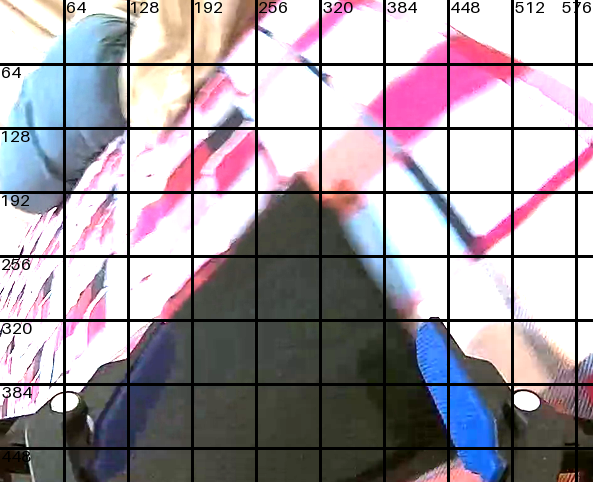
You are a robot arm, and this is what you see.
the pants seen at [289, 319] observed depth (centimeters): 21
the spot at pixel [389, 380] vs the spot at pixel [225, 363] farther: spot at pixel [225, 363]
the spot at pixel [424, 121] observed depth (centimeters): 20
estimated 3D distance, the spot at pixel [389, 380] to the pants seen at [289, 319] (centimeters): 7
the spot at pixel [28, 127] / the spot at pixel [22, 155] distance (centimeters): 7
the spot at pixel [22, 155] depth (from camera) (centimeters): 76
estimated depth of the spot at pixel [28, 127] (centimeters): 73
